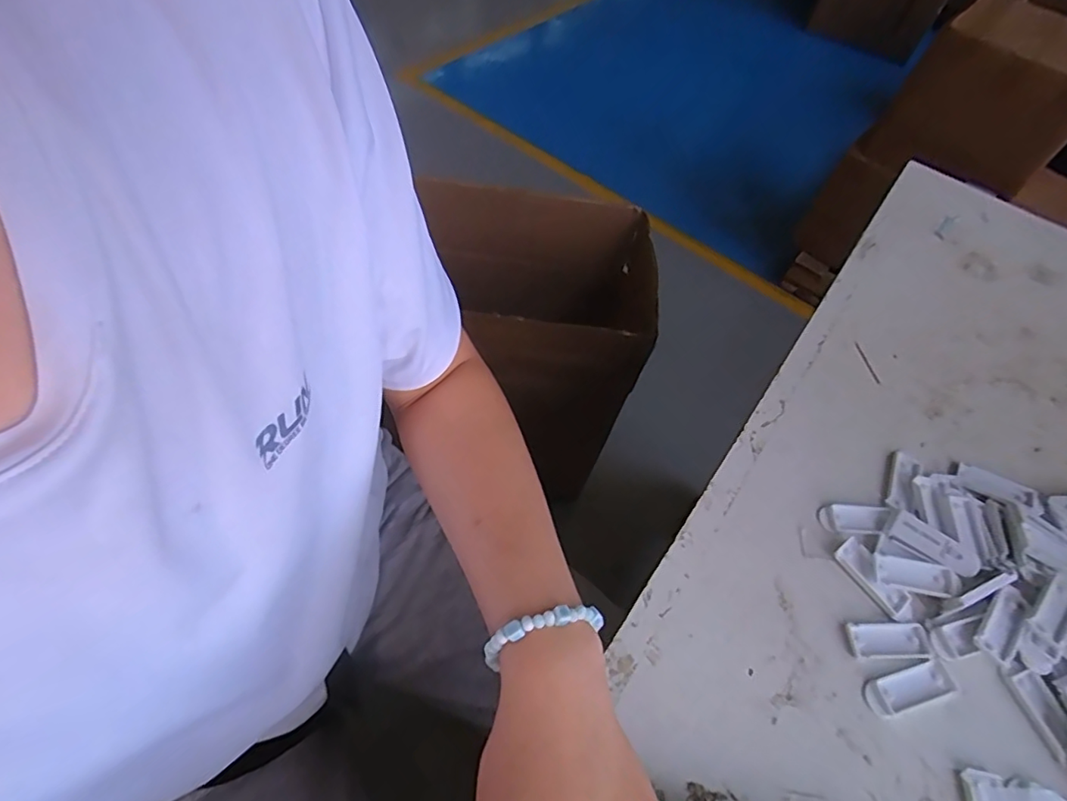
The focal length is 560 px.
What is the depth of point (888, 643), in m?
0.349
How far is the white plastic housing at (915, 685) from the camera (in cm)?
33.7
